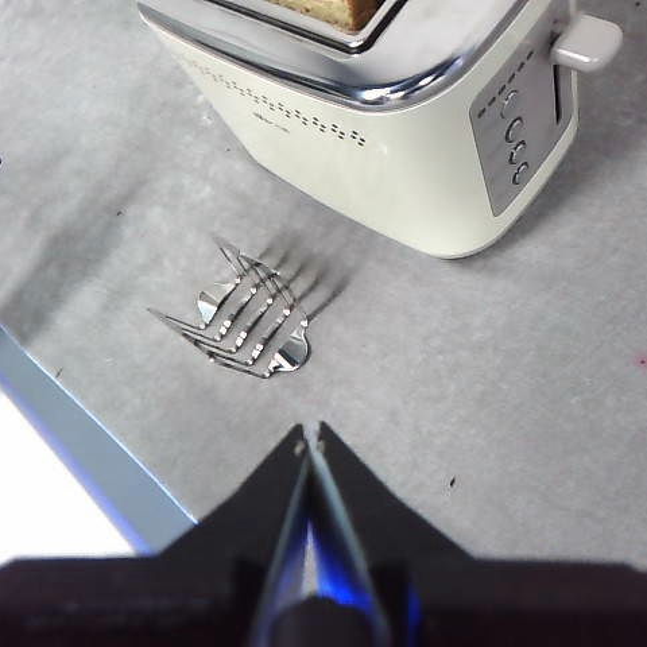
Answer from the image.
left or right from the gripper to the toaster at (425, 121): right
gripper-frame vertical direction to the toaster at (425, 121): up
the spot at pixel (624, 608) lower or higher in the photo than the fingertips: lower
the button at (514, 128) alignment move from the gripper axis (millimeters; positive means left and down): [-107, -50]
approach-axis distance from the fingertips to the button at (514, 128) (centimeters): 23.4
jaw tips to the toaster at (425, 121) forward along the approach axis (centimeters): 19.4
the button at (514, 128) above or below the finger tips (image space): above
